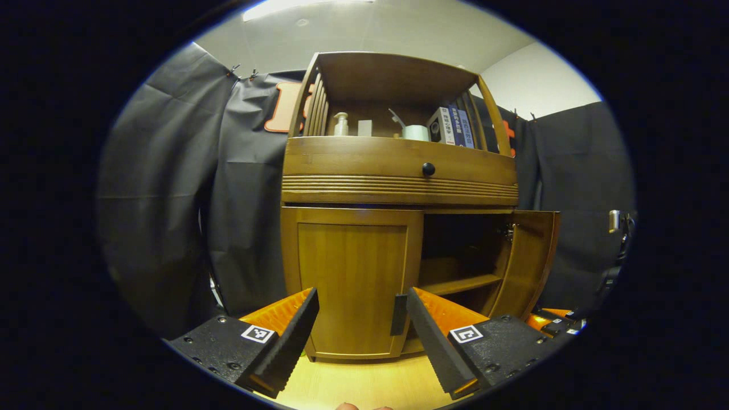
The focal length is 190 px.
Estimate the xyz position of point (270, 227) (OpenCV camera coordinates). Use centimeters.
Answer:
(-36.0, 8.9, 63.1)

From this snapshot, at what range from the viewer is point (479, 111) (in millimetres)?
624

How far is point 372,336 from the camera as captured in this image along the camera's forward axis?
0.34 meters

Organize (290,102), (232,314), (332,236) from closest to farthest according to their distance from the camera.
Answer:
1. (332,236)
2. (232,314)
3. (290,102)

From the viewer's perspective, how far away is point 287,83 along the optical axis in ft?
2.12

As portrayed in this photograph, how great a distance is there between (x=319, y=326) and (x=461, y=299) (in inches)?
20.23

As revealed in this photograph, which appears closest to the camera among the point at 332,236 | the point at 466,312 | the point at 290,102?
the point at 466,312

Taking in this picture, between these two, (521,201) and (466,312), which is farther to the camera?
(521,201)

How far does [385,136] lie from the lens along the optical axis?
69.5 cm

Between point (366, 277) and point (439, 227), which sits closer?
point (366, 277)

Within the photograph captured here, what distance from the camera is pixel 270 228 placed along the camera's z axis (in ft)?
2.07

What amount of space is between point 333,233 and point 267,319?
23.8 cm

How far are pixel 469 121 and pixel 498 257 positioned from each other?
524 millimetres

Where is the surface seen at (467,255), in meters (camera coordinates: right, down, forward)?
(0.355, 0.188, 0.535)

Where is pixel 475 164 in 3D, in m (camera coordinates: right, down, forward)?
(0.238, -0.103, 0.331)

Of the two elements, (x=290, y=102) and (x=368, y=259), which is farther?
(x=290, y=102)

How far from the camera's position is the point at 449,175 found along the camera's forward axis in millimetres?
327

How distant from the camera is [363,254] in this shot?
0.32 m

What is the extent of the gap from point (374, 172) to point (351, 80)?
1.778 feet

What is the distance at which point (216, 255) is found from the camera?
46.3 cm

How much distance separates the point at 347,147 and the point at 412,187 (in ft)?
0.48

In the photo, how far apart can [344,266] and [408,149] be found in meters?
0.28

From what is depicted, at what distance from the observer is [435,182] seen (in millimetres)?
326
